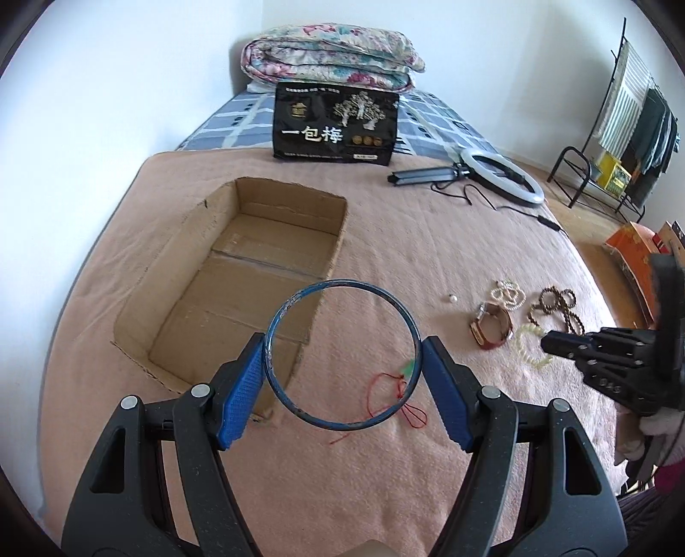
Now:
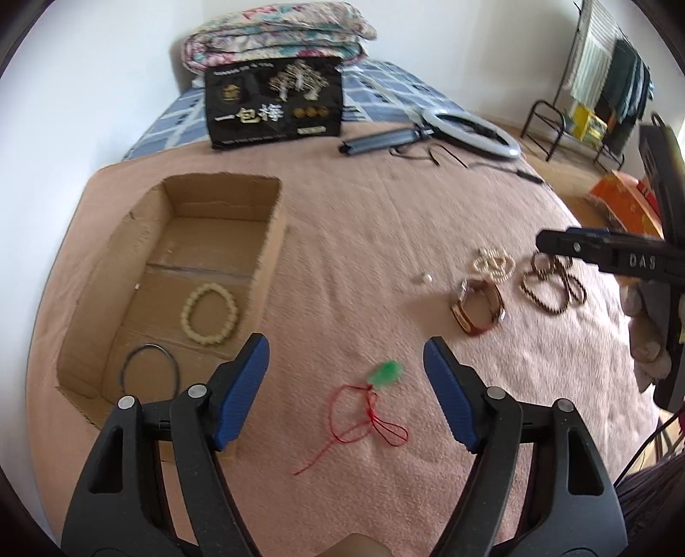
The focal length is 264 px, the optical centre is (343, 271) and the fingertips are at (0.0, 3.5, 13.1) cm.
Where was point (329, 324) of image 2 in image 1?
[373, 323]
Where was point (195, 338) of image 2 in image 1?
[255, 319]
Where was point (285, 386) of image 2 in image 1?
[333, 368]
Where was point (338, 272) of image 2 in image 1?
[383, 283]
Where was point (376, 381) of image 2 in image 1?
[407, 372]
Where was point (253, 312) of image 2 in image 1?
[311, 305]
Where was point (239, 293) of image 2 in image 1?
[301, 288]
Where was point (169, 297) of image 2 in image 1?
[233, 282]
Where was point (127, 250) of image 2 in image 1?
[196, 234]
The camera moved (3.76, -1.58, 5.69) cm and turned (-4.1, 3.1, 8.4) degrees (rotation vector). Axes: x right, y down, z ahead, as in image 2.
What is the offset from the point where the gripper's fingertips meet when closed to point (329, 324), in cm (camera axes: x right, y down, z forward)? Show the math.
Same point in image 1: (373, 323)
Lens distortion: small
Corrected for the turn = (373, 323) rotated by (4.1, -3.1, -8.4) degrees = (364, 300)
Disparity in x = 364 - 329 = 35 px
Pixels from centre = 364 - 343 = 21 px
Depth = (focal length * move right - pixels from centre * move ahead) / disparity = (264 * 3.76 - 21 * 5.69) / 35 = (992.64 - 119.49) / 35 = 873.15 / 35 = 24.9 cm
Right of the camera = (x - centre x) * depth / focal length = (329 - 343) * 24.9 / 264 = -1.3 cm
Down from the camera = (y - centre y) * depth / focal length = (324 - 271) * 24.9 / 264 = 5.0 cm
From the fingertips = (right, down, depth) - fingertips = (-1.3, 5.0, 24.9) - (0.0, 3.5, 13.1) = (-1.3, 1.5, 11.8) cm
Would closing now pinch that exact spot? no
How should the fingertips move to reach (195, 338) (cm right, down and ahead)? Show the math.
Same point in image 1: (255, 319)
Lens distortion: too large to triangulate
Depth ~ 21.3 cm
Right of the camera ~ -13.8 cm
Down from the camera ~ 6.3 cm
From the fingertips = (right, down, depth) - fingertips = (-13.8, 6.3, 21.3) - (0.0, 3.5, 13.1) = (-13.8, 2.8, 8.2) cm
Would closing now pinch that exact spot? no
